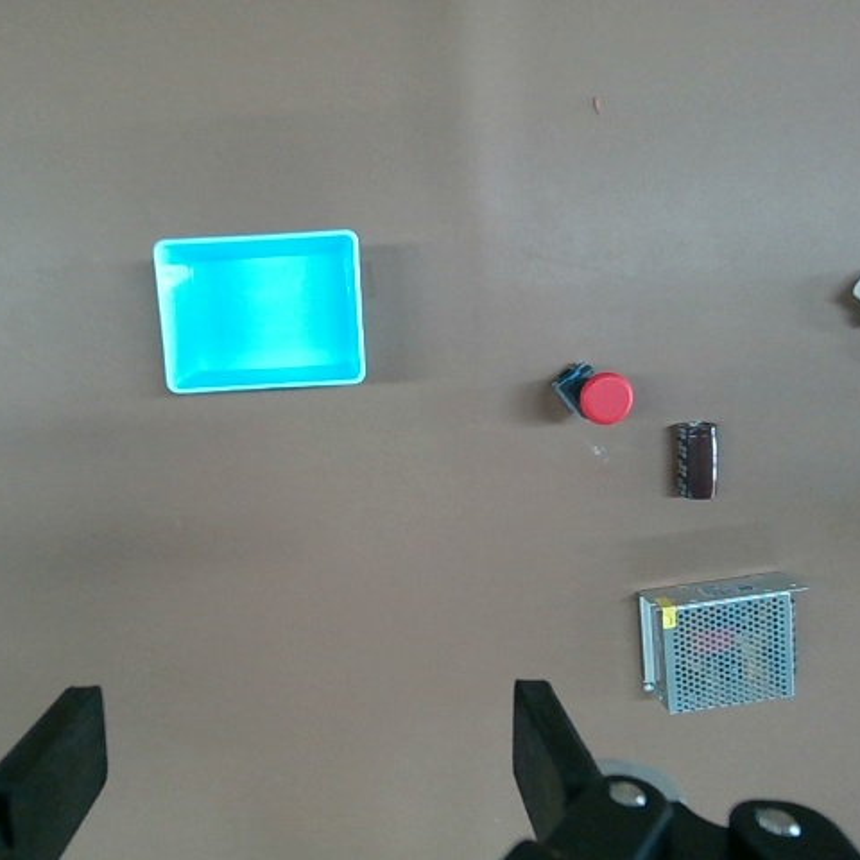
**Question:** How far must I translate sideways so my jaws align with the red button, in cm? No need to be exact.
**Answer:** 19cm right

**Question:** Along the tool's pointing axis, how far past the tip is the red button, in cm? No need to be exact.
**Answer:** 35cm

